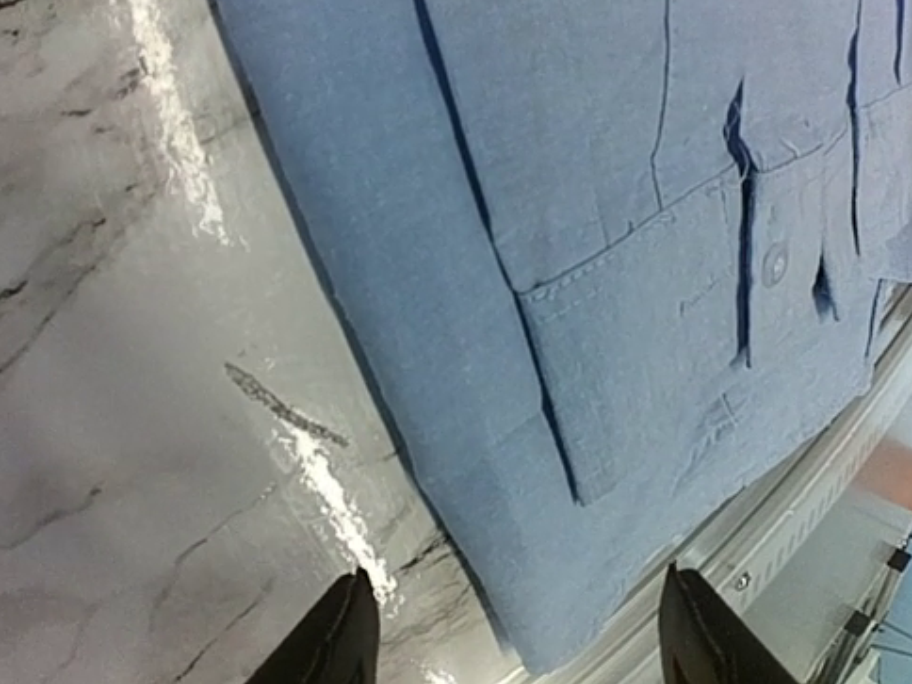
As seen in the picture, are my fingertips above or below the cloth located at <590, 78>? In the picture, the fingertips are below the cloth located at <590, 78>.
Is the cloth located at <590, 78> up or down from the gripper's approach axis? The gripper should go up.
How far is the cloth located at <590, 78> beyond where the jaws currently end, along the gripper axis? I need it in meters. It's 0.056 meters.
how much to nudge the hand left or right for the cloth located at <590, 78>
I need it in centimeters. Just about 1.3 centimeters to the right.
